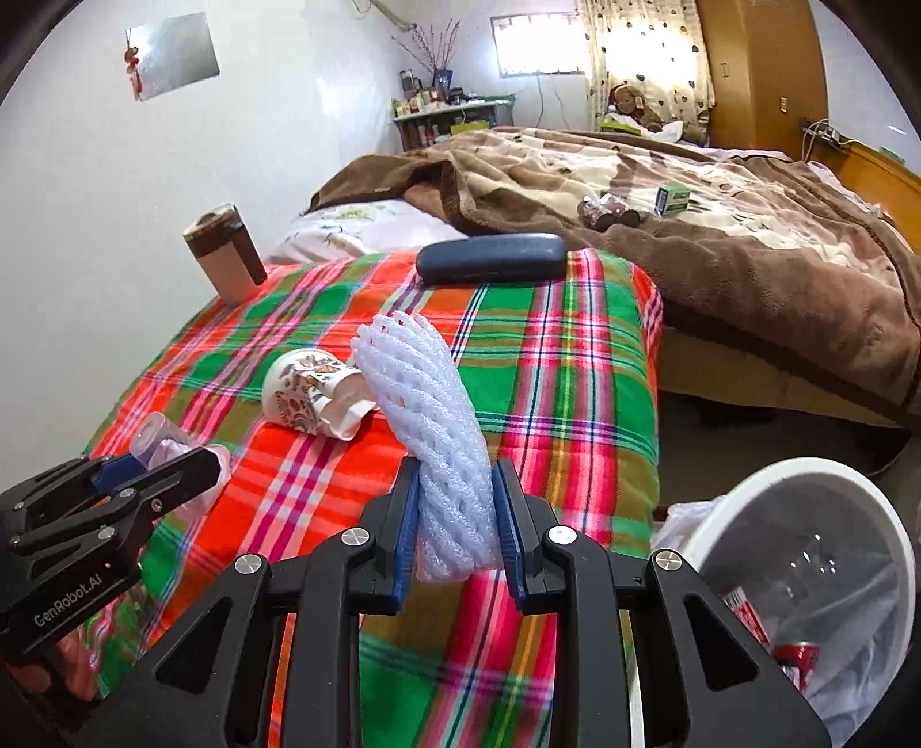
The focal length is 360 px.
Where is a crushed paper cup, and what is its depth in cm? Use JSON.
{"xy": [311, 393], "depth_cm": 20.7}
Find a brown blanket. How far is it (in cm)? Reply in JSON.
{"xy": [727, 286], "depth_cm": 37.7}
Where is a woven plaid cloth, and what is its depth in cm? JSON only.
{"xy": [554, 362], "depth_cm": 23.0}
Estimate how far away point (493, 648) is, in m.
0.119
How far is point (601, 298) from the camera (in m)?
0.273
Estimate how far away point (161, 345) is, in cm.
94.0
